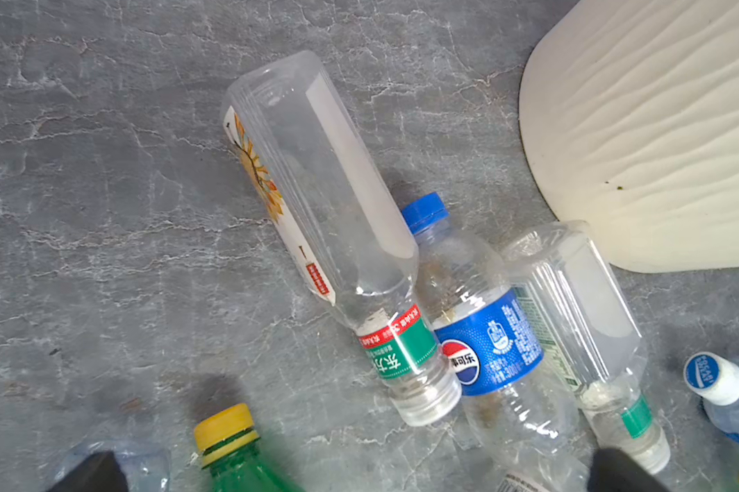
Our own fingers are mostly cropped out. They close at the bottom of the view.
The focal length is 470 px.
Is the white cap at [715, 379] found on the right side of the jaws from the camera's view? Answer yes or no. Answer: yes
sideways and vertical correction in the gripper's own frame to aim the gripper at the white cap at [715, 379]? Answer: Move 26.8 centimetres right and 16.1 centimetres down.
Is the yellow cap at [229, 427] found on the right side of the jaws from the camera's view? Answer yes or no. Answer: no
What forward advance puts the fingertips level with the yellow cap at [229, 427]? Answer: Estimated 10.9 centimetres.
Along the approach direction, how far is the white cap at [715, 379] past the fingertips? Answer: 18.7 centimetres from the fingertips.
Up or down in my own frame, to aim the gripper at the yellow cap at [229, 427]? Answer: You'd move down.
